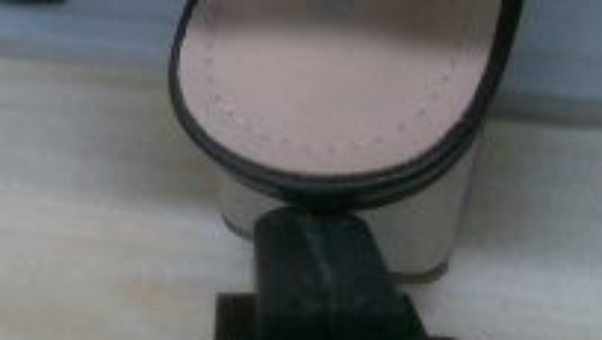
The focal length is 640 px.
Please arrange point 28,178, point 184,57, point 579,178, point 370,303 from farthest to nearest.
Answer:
point 28,178 > point 579,178 > point 184,57 > point 370,303

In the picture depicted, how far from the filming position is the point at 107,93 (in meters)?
0.185

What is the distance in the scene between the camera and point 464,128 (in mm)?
91

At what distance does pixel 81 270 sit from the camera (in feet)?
0.563

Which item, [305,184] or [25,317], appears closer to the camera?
[305,184]

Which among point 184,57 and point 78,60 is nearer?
point 184,57

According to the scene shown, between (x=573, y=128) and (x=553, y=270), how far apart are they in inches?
1.39

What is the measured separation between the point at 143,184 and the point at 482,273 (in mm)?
92

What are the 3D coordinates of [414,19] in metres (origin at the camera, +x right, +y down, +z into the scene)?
(0.017, -0.022, 0.100)

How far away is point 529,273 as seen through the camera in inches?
6.14

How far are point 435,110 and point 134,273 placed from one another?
0.106 meters

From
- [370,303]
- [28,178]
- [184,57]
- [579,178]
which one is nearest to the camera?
[370,303]

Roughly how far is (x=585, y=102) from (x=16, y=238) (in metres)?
0.153

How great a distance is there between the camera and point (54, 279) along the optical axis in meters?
0.172

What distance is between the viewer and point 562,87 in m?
0.155

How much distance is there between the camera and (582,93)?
0.506ft

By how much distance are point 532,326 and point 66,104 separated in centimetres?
14.0

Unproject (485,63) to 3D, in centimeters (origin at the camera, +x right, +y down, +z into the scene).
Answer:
(2.6, -1.5, 9.5)

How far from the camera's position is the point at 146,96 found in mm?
183

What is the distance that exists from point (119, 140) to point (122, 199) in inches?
0.69

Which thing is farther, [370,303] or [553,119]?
[553,119]

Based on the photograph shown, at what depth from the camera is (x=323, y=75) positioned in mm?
96

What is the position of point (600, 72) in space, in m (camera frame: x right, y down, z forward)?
(0.068, -0.022, 0.154)
